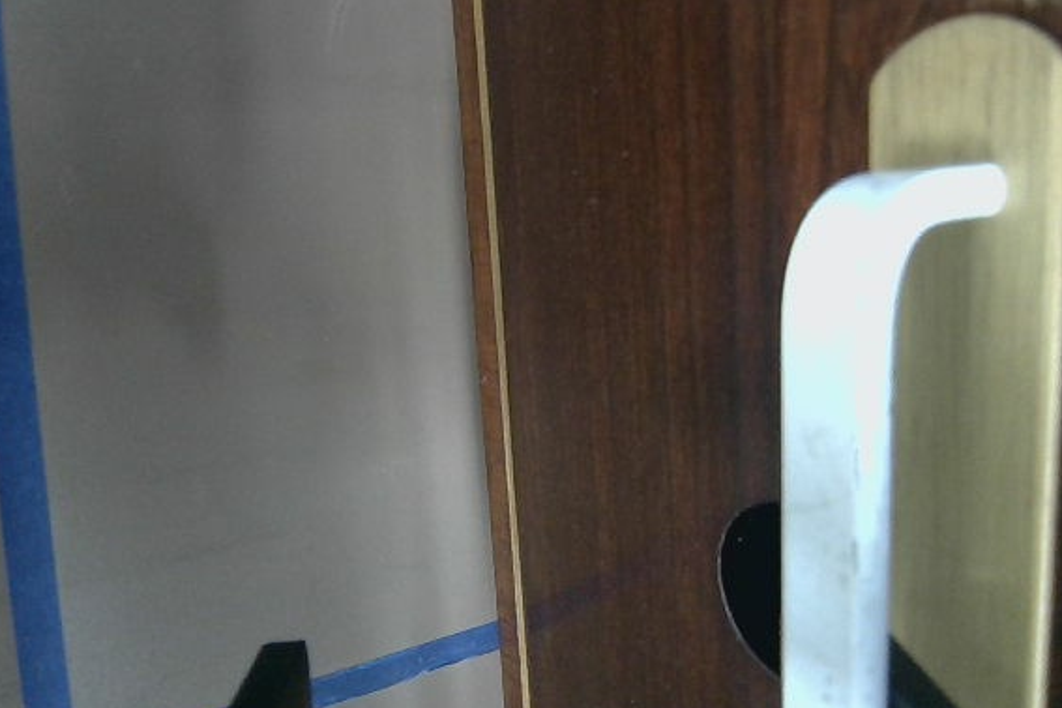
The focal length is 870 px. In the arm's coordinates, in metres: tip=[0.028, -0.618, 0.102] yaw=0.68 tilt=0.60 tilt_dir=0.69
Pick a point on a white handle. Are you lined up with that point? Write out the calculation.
White handle: pixel (832, 456)
Going straight down, the gripper lands at: (340, 518)
Error right in the picture ~ 0.005 m
Error up in the picture ~ 0.046 m
Picture right, in the arm's axes = (cos(yaw), sin(yaw)) = (cos(0.68), sin(0.68)) = (0.778, 0.629)
Picture up, in the arm's axes = (-sin(yaw), cos(yaw)) = (-0.629, 0.778)
Move = error right * picture right + error up * picture up = 0.005 * (0.778, 0.629) + 0.046 * (-0.629, 0.778) = (-0.025, 0.039) m
Target = tip + move = (0.028, -0.618) + (-0.025, 0.039) = (0.003, -0.579) m
Length of the move = sqrt((-0.025)**2 + 0.039**2) = 0.046 m
Lined up (within 0.02 m)? 0.046 >= 0.02, so no
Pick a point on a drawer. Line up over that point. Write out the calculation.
Drawer: pixel (645, 268)
Going straight down, the gripper lands at: (340, 518)
Error right in the picture ~ 0.043 m
Error up in the picture ~ 0.069 m
Picture right, in the arm's axes = (cos(yaw), sin(yaw)) = (cos(0.68), sin(0.68)) = (0.778, 0.629)
Picture up, in the arm's axes = (-sin(yaw), cos(yaw)) = (-0.629, 0.778)
Move = error right * picture right + error up * picture up = 0.043 * (0.778, 0.629) + 0.069 * (-0.629, 0.778) = (-0.010, 0.081) m
Target = tip + move = (0.028, -0.618) + (-0.010, 0.081) = (0.018, -0.537) m
Length of the move = sqrt((-0.010)**2 + 0.081**2) = 0.082 m
Already lined up (within 0.02 m)? 0.082 >= 0.02, so no
